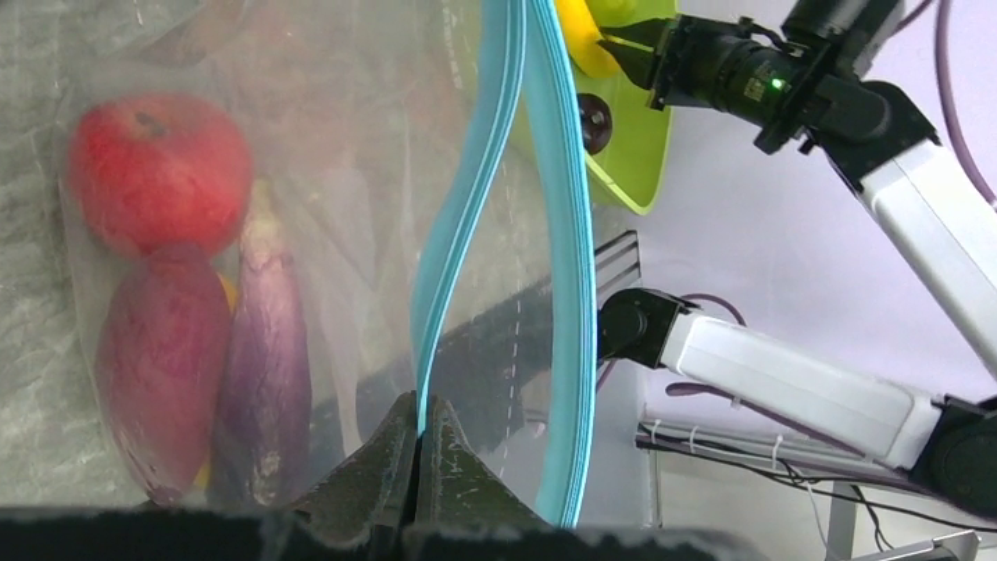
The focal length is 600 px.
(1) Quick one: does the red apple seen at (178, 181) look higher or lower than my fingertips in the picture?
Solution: In the picture, the red apple seen at (178, 181) appears higher than the fingertips.
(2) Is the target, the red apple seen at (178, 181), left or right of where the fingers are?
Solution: Left for the red apple seen at (178, 181).
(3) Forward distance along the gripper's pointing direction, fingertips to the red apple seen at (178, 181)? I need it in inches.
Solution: The red apple seen at (178, 181): 4.9 inches.
